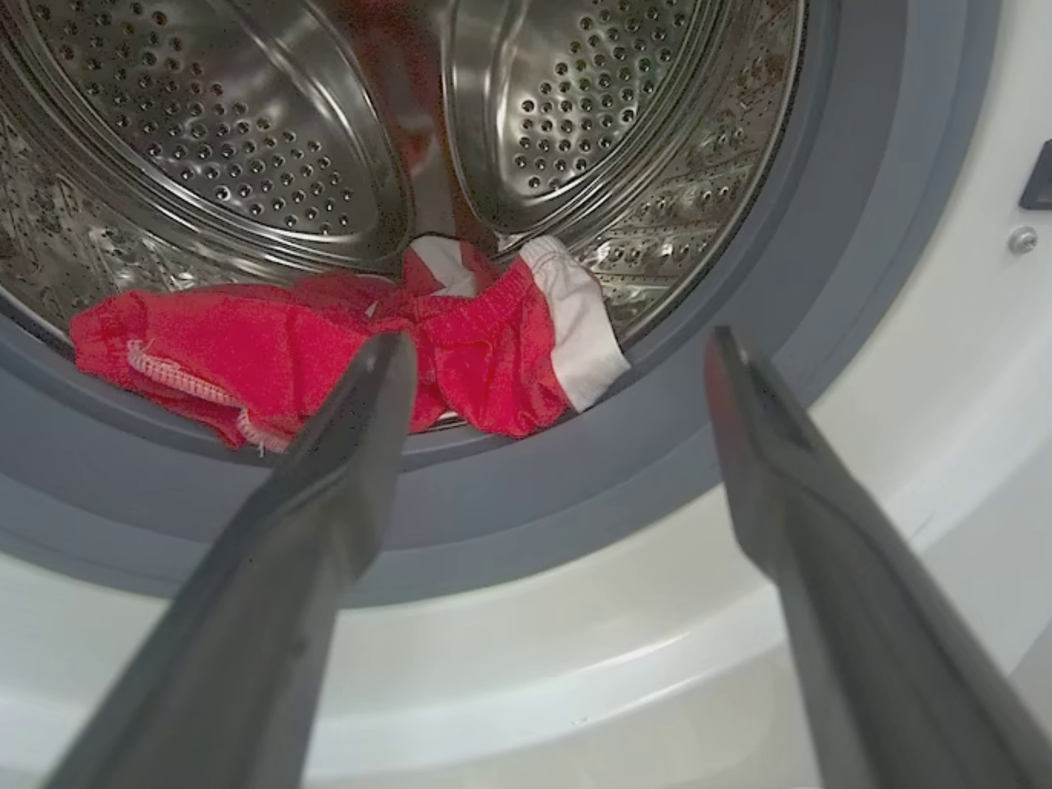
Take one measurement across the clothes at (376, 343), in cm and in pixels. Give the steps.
Physical size ~ 19.6 cm
Endpoints: (75, 359), (613, 332)
Size in the image = sqrt((613 - 75)**2 + (359 - 332)**2) = 539 px
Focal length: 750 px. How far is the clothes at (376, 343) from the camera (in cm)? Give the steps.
Distance from the camera = focal length * physical size / size in the image = 750 * 19.6 / 539 = 27.3 cm
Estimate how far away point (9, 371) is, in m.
0.238
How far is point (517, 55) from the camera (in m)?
0.511
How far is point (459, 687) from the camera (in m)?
0.292
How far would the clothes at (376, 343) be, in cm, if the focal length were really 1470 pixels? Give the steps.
Distance from the camera = focal length * physical size / size in the image = 1470 * 19.6 / 539 = 53.5 cm
